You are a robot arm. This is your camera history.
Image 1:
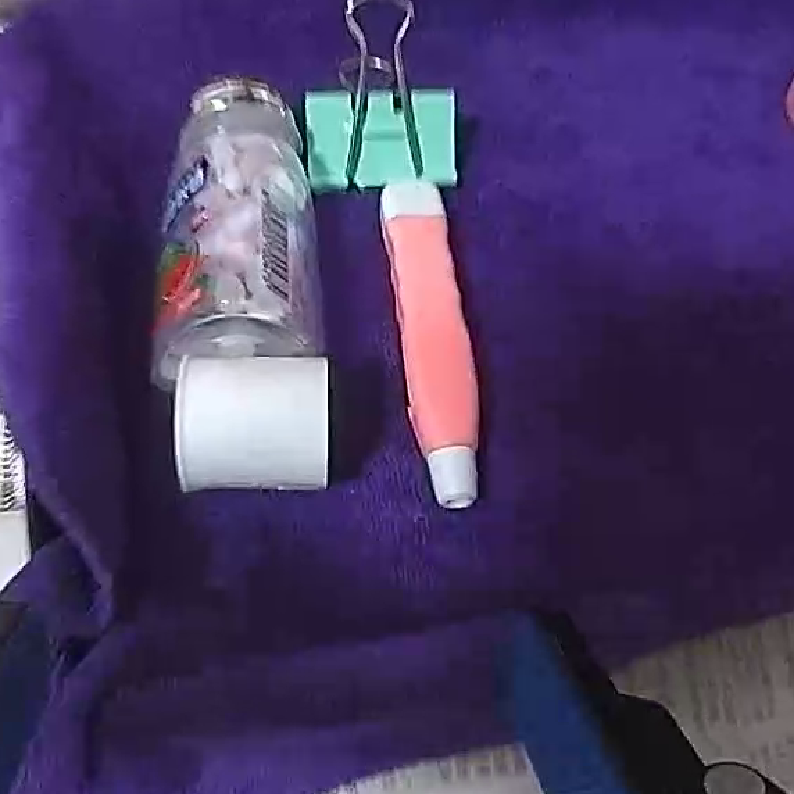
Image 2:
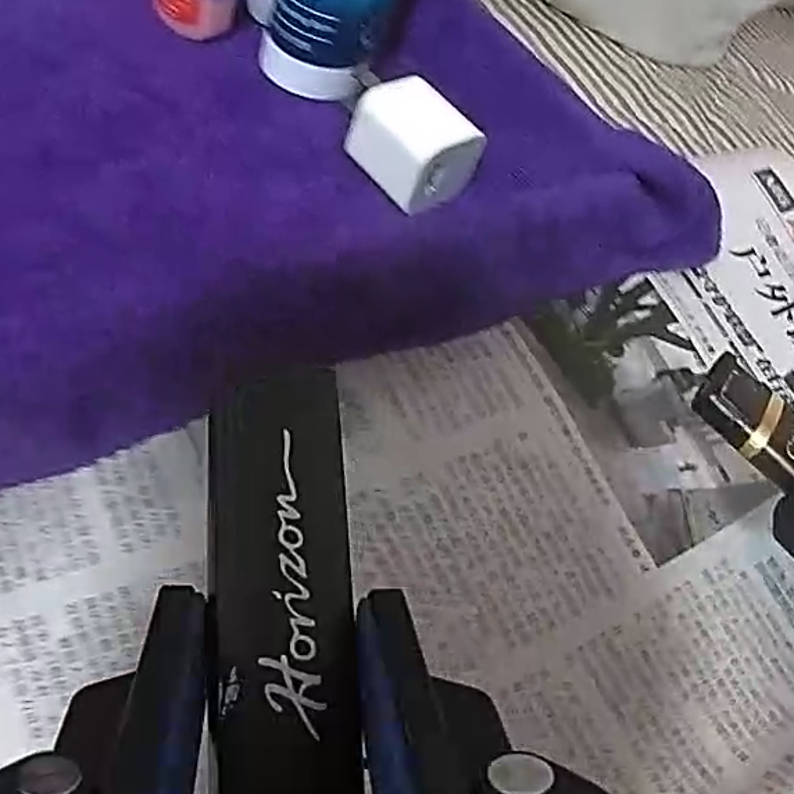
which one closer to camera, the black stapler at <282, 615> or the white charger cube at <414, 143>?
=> the black stapler
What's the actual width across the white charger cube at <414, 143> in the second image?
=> about 1.6 inches
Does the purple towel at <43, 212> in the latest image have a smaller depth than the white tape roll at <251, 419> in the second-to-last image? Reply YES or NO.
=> NO
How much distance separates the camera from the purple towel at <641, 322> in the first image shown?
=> about 8.2 inches
